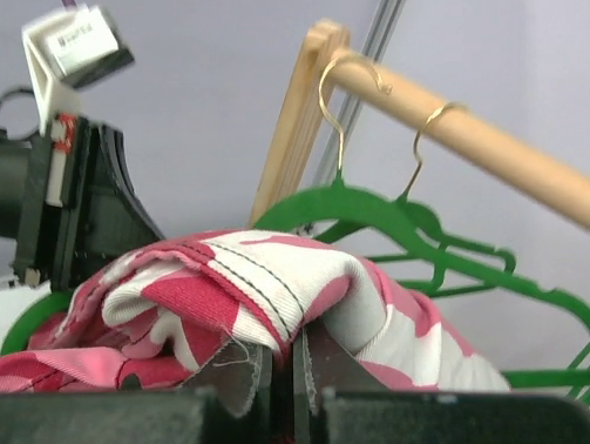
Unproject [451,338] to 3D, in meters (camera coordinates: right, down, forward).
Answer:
(0.058, 0.043, 0.168)

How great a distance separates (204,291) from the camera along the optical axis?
4.25 inches

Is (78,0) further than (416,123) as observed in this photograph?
Yes

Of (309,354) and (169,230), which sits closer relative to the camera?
(309,354)

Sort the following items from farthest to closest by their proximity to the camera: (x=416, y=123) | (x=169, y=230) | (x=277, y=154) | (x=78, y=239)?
(x=169, y=230) > (x=277, y=154) > (x=416, y=123) > (x=78, y=239)

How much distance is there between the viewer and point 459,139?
313mm

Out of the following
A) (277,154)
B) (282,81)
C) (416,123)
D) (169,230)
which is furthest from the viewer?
(169,230)

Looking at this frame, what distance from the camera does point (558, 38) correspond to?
621mm

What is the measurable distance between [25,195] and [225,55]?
58.5cm

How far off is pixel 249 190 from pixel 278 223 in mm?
704

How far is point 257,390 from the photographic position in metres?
0.07

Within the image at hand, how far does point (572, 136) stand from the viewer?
0.62 metres

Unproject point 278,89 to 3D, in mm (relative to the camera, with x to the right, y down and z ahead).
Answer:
(-31, -243, 860)

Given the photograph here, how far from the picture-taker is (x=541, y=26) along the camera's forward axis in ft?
2.09

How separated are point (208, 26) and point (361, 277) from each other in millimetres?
685

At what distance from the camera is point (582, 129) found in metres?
0.61

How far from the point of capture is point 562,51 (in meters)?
0.62

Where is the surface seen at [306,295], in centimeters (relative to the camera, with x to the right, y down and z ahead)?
(0.3, 1.7, 10.6)

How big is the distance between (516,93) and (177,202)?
2.049 ft

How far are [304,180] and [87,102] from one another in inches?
20.22

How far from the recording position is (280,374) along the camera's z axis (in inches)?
3.30

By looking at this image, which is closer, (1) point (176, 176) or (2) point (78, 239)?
(2) point (78, 239)

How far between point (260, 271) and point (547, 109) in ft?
2.19
